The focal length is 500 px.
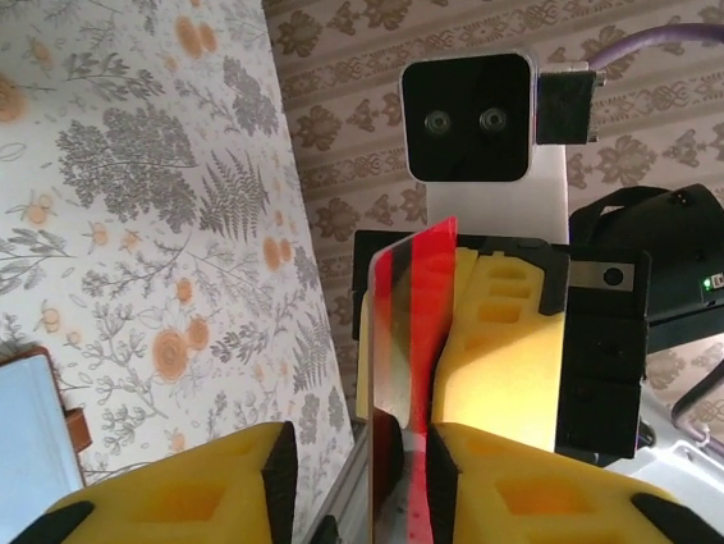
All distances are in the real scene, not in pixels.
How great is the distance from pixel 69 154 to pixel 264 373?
282 mm

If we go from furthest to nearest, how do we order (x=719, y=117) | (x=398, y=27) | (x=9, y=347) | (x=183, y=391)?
(x=398, y=27) → (x=719, y=117) → (x=183, y=391) → (x=9, y=347)

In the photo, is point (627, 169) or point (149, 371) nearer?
point (149, 371)

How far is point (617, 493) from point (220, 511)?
50 mm

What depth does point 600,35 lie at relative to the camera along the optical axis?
2.074 feet

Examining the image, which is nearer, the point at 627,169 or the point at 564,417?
the point at 564,417

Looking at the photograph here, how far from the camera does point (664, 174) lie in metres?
0.635

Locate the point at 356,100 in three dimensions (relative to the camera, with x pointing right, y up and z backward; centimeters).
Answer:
(-0.9, 25.2, -72.7)

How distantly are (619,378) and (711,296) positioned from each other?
0.299 ft

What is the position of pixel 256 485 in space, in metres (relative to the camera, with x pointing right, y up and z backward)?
(-0.014, -0.029, -0.067)

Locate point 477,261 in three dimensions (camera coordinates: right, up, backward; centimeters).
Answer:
(3.4, 0.3, -14.7)

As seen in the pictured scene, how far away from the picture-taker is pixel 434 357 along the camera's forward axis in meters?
0.105

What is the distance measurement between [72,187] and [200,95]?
0.205m

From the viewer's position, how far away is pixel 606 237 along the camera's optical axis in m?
0.226

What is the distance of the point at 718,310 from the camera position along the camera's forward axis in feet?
0.744

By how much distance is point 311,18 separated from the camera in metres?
0.726

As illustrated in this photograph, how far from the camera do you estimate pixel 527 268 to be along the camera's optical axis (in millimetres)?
139

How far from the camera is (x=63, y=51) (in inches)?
12.65

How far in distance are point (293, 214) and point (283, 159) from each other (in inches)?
2.88

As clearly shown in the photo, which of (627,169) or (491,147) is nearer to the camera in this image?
(491,147)

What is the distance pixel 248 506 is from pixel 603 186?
694mm

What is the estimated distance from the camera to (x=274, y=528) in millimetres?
75

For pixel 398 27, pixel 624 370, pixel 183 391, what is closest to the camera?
pixel 624 370
